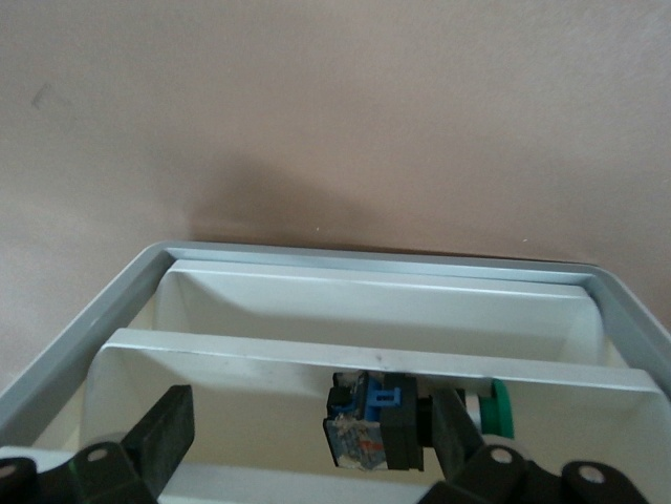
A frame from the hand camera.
Question: What's the distance to the spot at pixel x=256, y=289 from the camera position?
Answer: About 9.7 inches

Question: Give the depth of the spot at pixel x=384, y=99 relative to the camera.
Answer: About 8.2 inches

Question: closer one? the spot at pixel x=482, y=235 / the spot at pixel x=345, y=433
Answer: The spot at pixel x=345, y=433

Question: How far is it from the spot at pixel x=390, y=108 over to the spot at pixel x=72, y=34?
Answer: About 6.8 inches

